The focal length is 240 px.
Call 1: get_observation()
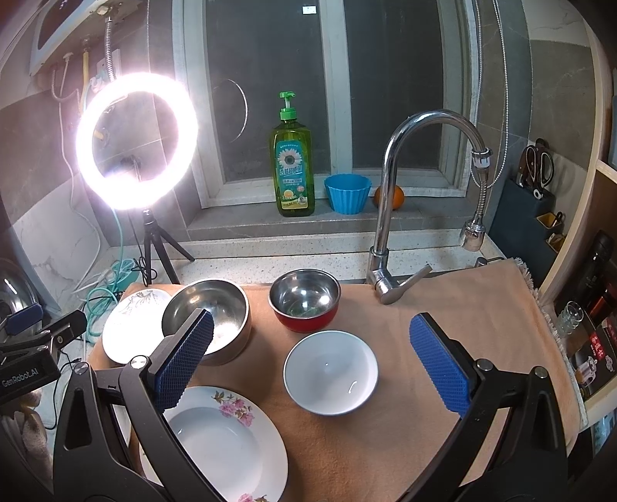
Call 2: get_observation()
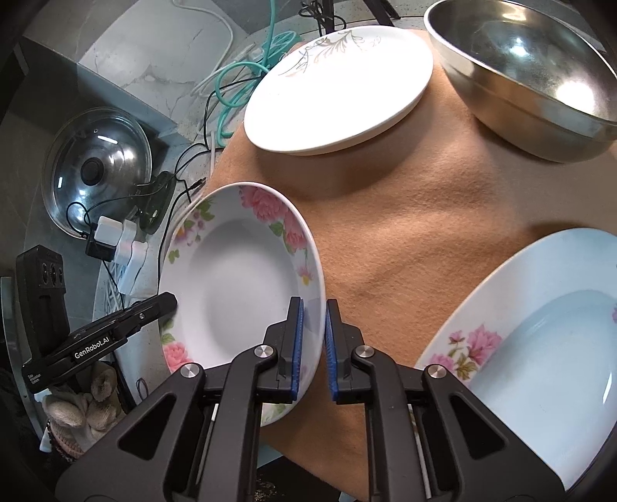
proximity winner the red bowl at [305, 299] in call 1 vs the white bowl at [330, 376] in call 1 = The white bowl
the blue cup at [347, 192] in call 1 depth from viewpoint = 0.505 metres
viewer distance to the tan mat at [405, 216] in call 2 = 0.135 metres
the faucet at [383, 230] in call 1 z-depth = 0.370 metres
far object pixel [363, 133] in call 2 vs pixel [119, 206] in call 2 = Pixel [119, 206] in call 2
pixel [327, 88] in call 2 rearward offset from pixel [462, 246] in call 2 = 0.084 metres
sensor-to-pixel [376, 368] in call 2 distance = 0.068 metres
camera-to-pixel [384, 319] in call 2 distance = 0.126 metres
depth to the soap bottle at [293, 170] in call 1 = 0.485 metres
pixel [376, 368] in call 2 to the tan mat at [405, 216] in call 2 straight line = 0.095 metres
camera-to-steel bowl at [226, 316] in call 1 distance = 0.343 metres
